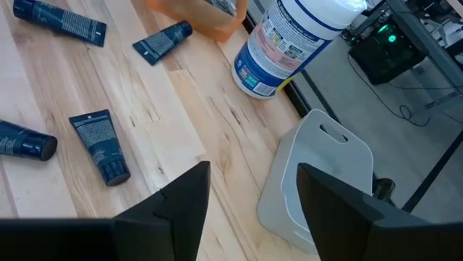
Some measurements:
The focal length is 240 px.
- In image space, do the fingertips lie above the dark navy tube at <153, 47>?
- no
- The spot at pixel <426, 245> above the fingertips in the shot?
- no
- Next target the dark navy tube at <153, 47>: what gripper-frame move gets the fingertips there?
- 139 millimeters left, 49 millimeters up, 312 millimeters forward
